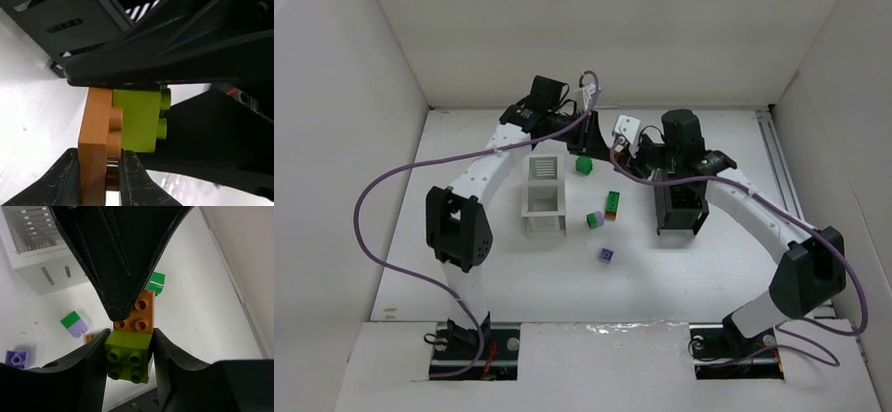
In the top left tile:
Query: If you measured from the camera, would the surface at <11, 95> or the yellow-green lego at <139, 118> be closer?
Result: The yellow-green lego at <139, 118>.
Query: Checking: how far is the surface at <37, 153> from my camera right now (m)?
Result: Roughly 0.386 metres.
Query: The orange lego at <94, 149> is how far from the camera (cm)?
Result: Roughly 12.4 centimetres.
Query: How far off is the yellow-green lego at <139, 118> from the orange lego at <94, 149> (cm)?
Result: Roughly 3.3 centimetres.
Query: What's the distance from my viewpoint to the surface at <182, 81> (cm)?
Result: Roughly 14.0 centimetres.
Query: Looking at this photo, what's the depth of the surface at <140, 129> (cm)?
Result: Roughly 15.4 centimetres.
